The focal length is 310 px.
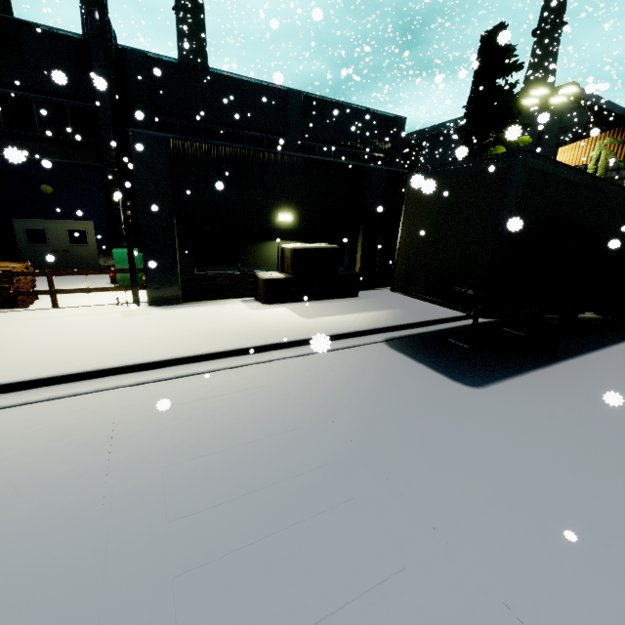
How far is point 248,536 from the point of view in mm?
3062

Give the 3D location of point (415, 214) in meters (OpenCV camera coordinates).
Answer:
(2.34, -2.23, 7.09)

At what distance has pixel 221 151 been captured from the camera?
984cm

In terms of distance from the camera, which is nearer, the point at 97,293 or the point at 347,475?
the point at 347,475

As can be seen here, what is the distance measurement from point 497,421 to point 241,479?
4.09 metres

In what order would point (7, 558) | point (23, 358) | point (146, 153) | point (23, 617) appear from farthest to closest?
point (146, 153)
point (23, 358)
point (7, 558)
point (23, 617)

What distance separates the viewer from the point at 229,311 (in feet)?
31.9

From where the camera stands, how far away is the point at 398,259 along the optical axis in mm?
7598

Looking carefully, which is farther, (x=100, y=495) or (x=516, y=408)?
(x=516, y=408)

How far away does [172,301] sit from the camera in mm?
10109

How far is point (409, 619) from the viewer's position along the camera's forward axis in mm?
2457

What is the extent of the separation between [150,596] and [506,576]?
3.06 m

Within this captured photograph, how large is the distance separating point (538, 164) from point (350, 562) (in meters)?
6.36

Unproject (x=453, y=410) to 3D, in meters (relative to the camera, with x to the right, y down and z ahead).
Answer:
(2.41, 1.67, 5.33)

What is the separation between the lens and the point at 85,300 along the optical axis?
10.9 meters

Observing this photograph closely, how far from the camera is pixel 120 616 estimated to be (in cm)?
241

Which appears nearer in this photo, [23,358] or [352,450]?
[352,450]

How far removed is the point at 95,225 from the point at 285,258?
10853mm

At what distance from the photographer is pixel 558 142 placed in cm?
3016

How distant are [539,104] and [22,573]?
44.4 metres

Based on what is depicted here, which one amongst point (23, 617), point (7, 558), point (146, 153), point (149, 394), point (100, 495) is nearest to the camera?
point (23, 617)

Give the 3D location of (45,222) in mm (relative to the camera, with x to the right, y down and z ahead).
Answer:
(-12353, -4178, 14453)

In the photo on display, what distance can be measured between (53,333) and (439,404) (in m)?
8.62
